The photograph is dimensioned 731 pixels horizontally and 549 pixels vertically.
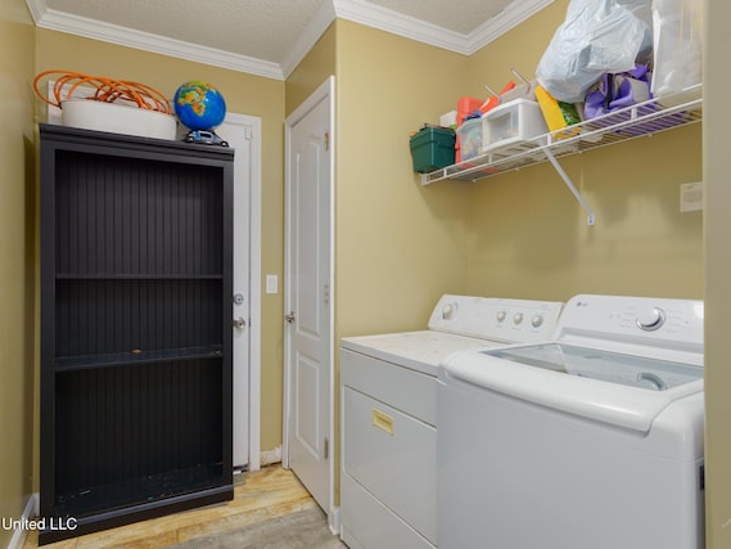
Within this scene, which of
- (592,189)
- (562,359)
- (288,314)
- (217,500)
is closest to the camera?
(562,359)

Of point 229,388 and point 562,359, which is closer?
point 562,359

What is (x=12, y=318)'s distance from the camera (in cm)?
184

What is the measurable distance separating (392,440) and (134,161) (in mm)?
1967

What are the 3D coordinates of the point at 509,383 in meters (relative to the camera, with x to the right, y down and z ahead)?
(0.34, 0.26, 1.01)

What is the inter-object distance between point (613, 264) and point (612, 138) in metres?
0.47

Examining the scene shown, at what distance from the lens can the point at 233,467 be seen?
8.01 feet

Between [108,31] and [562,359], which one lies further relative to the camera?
[108,31]

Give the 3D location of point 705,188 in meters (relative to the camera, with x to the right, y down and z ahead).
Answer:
(0.54, -0.14, 0.68)

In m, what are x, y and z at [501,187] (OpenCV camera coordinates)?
(0.69, -0.44, 2.19)

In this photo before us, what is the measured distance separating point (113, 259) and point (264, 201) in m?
0.89

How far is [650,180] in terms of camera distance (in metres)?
1.54

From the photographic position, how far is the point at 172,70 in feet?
8.24

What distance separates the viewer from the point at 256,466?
2.67 m

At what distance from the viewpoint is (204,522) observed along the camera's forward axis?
6.92 ft

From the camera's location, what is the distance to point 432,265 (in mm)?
2299

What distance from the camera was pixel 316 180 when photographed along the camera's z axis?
2.28m

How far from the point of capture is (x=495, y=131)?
1742 mm

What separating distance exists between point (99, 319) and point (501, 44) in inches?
98.8

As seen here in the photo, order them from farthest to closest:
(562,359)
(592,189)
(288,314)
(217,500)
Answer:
1. (288,314)
2. (217,500)
3. (592,189)
4. (562,359)

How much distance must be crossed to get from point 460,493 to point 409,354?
528 mm

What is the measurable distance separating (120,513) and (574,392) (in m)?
2.17

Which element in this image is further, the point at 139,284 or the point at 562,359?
the point at 139,284
